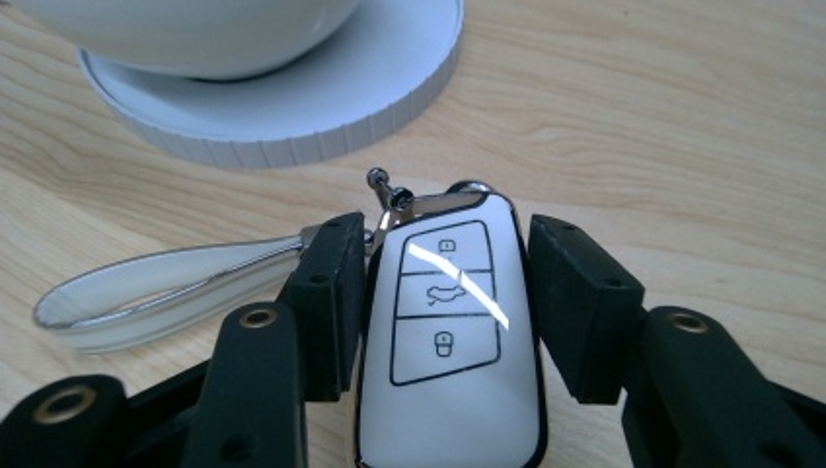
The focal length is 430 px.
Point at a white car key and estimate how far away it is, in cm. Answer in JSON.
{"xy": [450, 394], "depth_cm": 7.0}
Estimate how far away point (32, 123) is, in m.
0.170
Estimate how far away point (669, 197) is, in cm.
16.1
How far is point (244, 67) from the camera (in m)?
0.145
